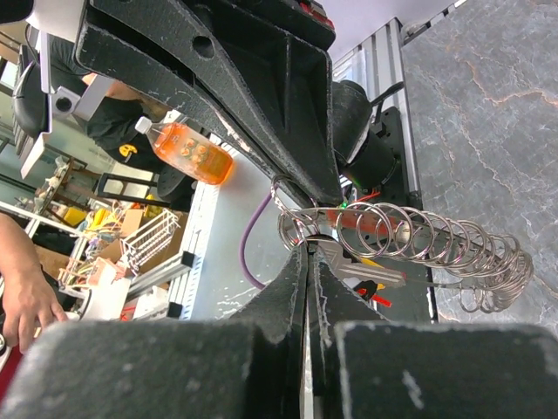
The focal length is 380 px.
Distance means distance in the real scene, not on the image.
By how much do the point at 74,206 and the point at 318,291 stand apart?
5.07 meters

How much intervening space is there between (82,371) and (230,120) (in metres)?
0.14

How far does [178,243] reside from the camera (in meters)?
2.75

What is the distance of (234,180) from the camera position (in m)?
0.80

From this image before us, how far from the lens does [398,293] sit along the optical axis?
378 millimetres

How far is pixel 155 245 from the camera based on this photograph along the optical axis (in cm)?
278.4

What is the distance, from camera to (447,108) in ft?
1.44

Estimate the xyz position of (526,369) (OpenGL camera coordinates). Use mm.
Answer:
(20, -13, -29)

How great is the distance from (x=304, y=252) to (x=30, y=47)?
0.61m

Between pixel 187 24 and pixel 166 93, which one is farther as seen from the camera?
pixel 166 93

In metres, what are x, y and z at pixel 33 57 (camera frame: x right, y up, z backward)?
(-0.339, 0.212, -0.553)

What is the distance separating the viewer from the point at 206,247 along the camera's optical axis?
0.77 meters

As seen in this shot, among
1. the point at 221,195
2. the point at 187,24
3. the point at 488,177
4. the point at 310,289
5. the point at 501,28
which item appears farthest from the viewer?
the point at 221,195

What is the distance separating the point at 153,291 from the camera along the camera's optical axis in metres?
0.85

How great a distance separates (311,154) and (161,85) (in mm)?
69

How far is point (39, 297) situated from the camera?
78.7cm

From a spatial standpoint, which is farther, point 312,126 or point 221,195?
point 221,195
